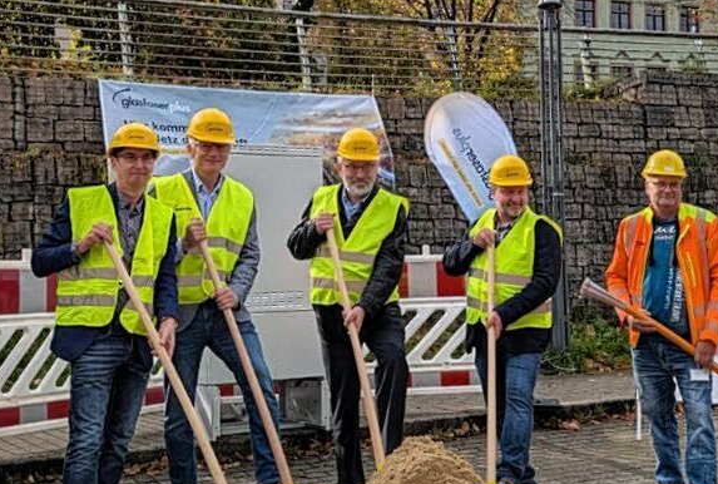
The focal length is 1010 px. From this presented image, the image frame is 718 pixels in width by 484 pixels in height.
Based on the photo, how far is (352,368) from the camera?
19.8ft

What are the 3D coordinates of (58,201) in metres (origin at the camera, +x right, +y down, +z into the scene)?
(-3.59, -0.49, 12.18)

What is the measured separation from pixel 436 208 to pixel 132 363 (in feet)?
31.0

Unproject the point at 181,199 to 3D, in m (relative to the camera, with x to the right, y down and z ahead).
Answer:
(-1.02, -0.24, 5.86)

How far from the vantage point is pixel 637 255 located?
622 cm

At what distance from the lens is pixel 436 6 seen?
27862 millimetres

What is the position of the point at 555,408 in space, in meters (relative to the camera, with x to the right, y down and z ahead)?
(1.82, 1.53, 9.31)

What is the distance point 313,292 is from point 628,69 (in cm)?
1219

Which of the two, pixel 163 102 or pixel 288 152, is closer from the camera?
pixel 288 152

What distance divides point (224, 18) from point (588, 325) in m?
6.92

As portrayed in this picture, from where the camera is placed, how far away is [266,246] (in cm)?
775

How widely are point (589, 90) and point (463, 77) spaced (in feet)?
7.45

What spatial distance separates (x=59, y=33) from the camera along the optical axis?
14035 millimetres

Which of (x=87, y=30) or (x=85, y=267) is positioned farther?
(x=87, y=30)

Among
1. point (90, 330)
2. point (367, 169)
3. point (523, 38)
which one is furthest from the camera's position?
point (523, 38)

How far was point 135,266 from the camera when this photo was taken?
523 centimetres

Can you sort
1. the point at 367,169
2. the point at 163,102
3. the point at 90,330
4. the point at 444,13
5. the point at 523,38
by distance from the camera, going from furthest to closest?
1. the point at 444,13
2. the point at 523,38
3. the point at 163,102
4. the point at 367,169
5. the point at 90,330

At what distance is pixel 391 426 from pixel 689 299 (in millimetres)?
1929

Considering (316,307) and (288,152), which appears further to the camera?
(288,152)

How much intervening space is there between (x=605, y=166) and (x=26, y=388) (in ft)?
32.7

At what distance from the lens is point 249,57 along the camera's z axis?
50.5ft

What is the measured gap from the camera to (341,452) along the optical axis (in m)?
6.04

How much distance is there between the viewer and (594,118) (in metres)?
15.6
